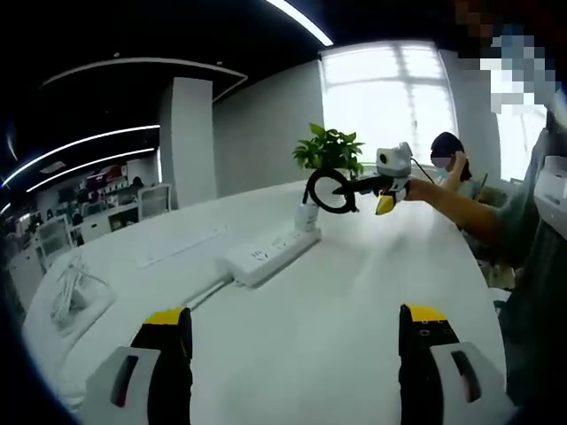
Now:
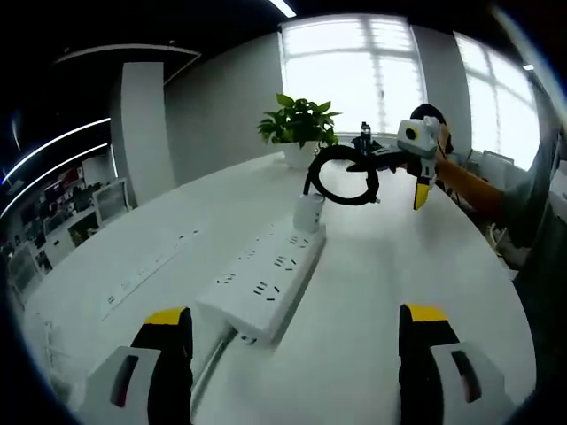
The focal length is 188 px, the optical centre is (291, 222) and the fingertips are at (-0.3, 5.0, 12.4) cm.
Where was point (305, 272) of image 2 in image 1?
[292, 254]
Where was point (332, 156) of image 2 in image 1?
[324, 172]
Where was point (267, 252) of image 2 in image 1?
[270, 237]
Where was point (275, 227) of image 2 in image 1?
[282, 225]
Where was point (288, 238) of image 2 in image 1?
[288, 233]
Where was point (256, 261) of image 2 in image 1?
[260, 241]
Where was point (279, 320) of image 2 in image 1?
[263, 274]
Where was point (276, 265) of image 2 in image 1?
[273, 244]
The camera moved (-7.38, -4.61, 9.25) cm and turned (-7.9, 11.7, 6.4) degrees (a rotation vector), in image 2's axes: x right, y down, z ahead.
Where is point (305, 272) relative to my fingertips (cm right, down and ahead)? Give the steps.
In image 1: (292, 254)
Lens distortion: small
Without the rotation = (292, 254) rotated by (7.9, -11.7, -6.4) degrees = (256, 230)
Parallax in x = 256 - 305 = -49 px
Pixels from centre = 256 - 291 = -35 px
Depth = (focal length * move right - pixels from centre * move ahead) / parallax = (188 * (-7.38) - (-35) * 9.25) / (-49) = (-1387.44 - (-323.75)) / (-49) = -1063.69 / (-49) = 21.7 cm
Right of the camera ≈ 1.7 cm
Down from the camera ≈ 6.0 cm
From the fingertips = (right, down, depth) - fingertips = (1.7, 6.0, 21.7) - (-0.3, 5.0, 12.4) = (2.0, 1.0, 9.3) cm
Is that point where the fingertips would close? no
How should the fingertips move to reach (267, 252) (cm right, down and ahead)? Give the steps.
In image 1: (270, 237)
Lens distortion: small
Without the rotation = (270, 237) rotated by (7.9, -11.7, -6.4) degrees = (230, 216)
Parallax in x = 230 - 267 = -37 px
Pixels from centre = 230 - 291 = -61 px
Depth = (focal length * move right - pixels from centre * move ahead) / parallax = (188 * (-7.38) - (-61) * 9.25) / (-37) = (-1387.44 - (-564.25)) / (-37) = -823.19 / (-37) = 22.2 cm
Right of the camera = (x - centre x) * depth / focal length = (267 - 291) * 22.2 / 188 = -2.8 cm
Down from the camera = (y - centre y) * depth / focal length = (252 - 222) * 22.2 / 188 = 3.5 cm
From the fingertips = (right, down, depth) - fingertips = (-2.8, 3.5, 22.2) - (-0.3, 5.0, 12.4) = (-2.5, -1.5, 9.8) cm
Is that point where the fingertips would close? no
